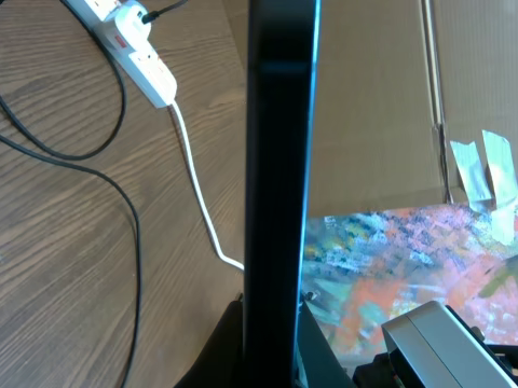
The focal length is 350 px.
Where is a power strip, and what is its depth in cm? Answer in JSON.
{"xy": [112, 17], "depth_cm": 43.6}
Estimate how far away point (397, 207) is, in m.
0.970
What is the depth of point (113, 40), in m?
0.448
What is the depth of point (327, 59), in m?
0.844
